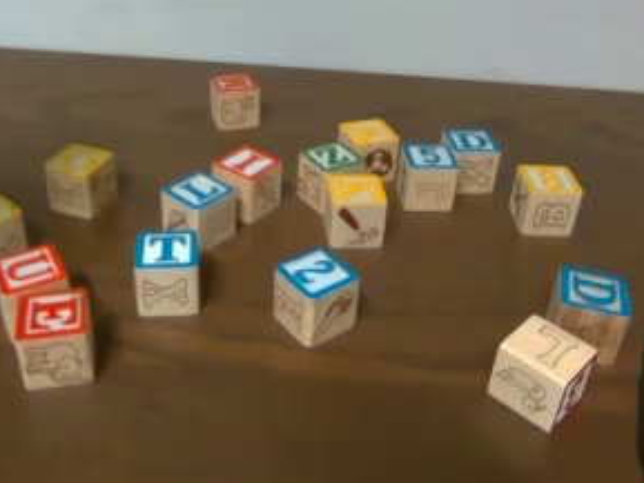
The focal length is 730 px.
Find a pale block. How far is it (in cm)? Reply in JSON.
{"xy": [549, 192], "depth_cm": 40.8}
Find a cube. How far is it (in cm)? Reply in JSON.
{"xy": [168, 250], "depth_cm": 34.8}
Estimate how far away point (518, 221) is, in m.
0.424
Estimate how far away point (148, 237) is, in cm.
35.7
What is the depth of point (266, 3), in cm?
59.8
